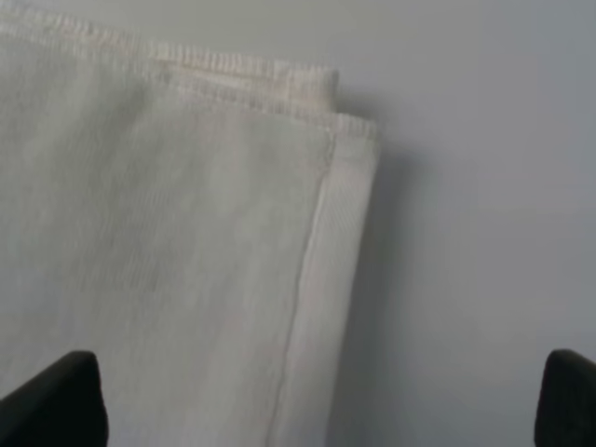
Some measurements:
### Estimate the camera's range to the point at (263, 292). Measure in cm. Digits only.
20.6

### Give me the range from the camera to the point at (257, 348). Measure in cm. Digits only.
20.2

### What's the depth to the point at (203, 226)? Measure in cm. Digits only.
20.5

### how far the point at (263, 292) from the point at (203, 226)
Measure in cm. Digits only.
3.3

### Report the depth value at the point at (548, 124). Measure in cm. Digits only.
24.0

